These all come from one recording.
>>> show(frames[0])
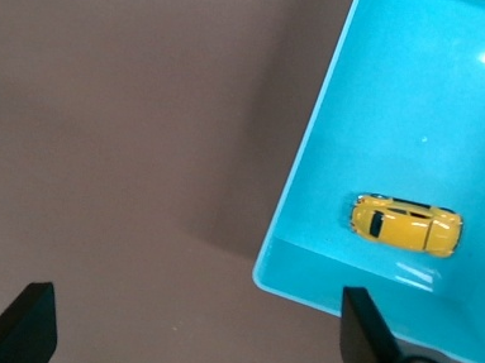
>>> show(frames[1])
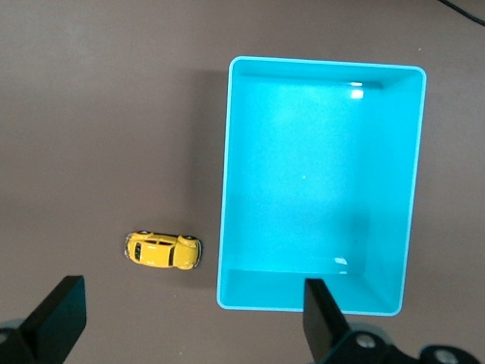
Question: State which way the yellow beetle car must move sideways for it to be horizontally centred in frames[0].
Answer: Left

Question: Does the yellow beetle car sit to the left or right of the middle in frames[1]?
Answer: Left

